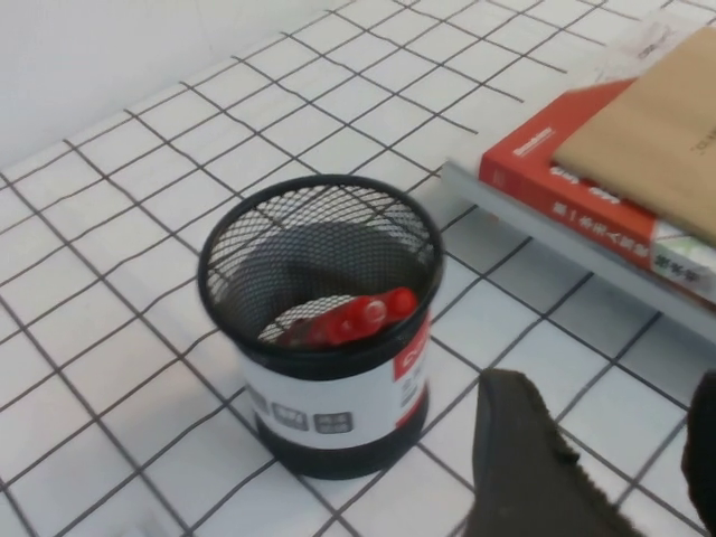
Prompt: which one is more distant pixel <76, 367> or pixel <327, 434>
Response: pixel <76, 367>

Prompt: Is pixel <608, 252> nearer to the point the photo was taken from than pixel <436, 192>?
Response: yes

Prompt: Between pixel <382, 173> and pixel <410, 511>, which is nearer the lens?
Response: pixel <410, 511>

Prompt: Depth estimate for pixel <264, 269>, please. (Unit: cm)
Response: roughly 29.4 centimetres

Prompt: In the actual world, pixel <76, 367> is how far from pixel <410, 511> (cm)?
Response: roughly 18.4 centimetres

